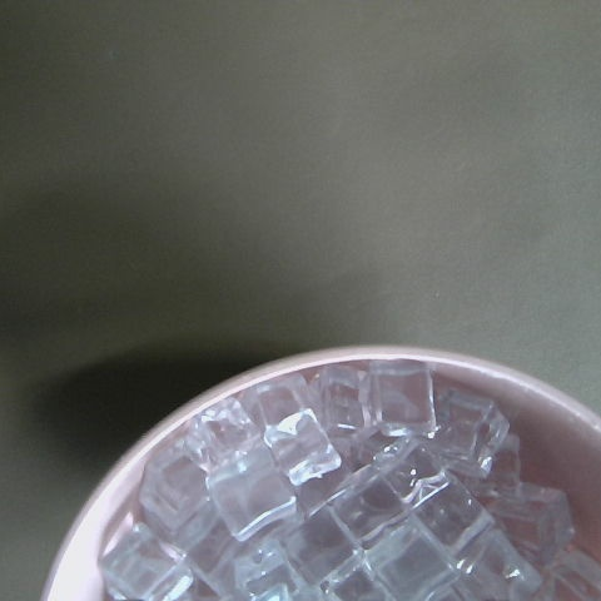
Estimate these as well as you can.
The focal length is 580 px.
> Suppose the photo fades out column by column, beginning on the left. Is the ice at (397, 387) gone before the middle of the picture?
no
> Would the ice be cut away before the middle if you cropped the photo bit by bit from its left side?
no
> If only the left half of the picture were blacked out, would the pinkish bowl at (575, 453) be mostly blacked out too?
no
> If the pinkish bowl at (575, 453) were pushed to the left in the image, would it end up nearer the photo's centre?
yes
